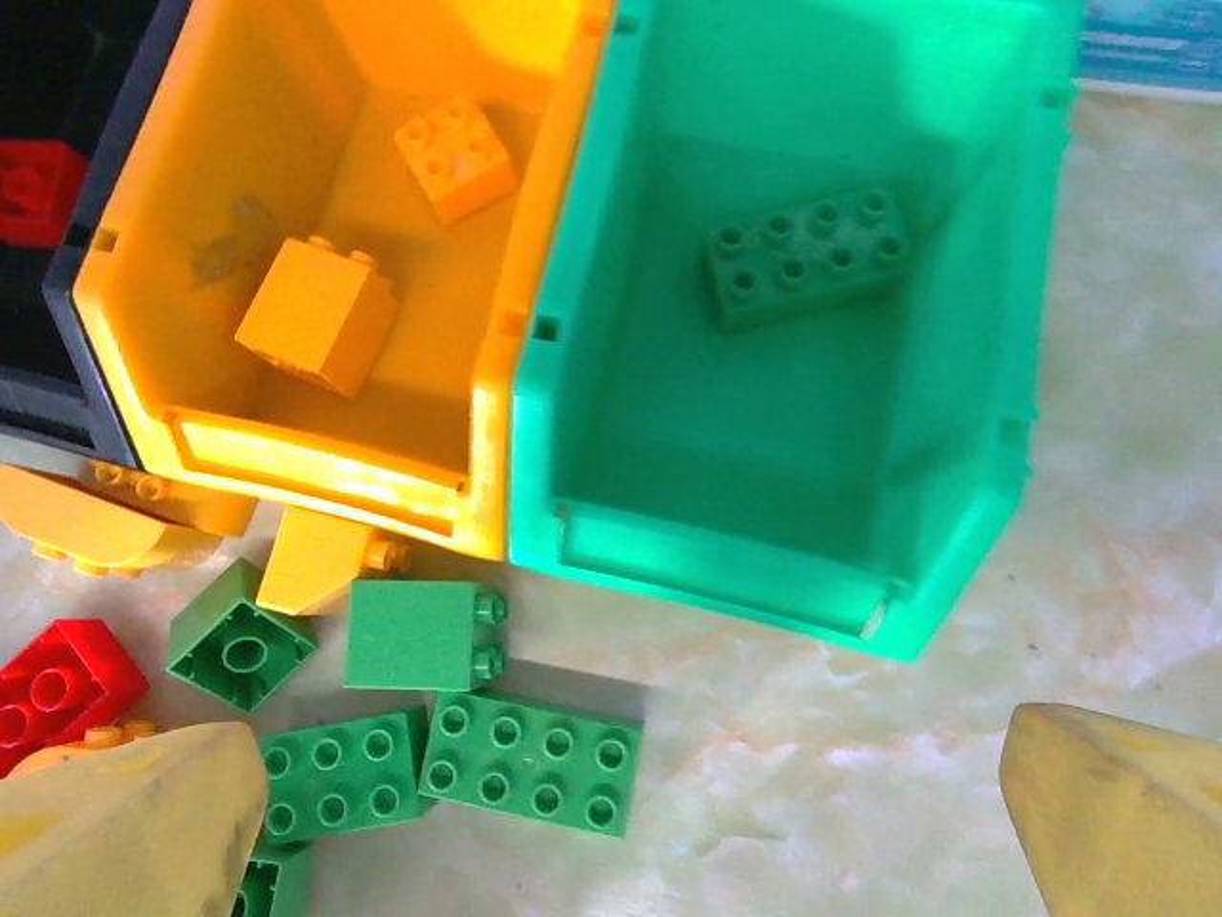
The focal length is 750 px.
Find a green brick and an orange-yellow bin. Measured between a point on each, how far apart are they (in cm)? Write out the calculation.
Green brick: at (516, 755), depth ≈ 22.1 cm
Orange-yellow bin: at (264, 148), depth ≈ 24.0 cm
Difference across the image ≈ 20.7 cm
Depth difference = 24.0 - 22.1 = 1.9 cm
Distance = √(difference across the image² + depth difference²) = √(20.7² + 1.9²) = 20.8 cm
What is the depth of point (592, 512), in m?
0.207
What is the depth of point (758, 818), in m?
0.231
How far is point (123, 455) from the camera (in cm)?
23.3
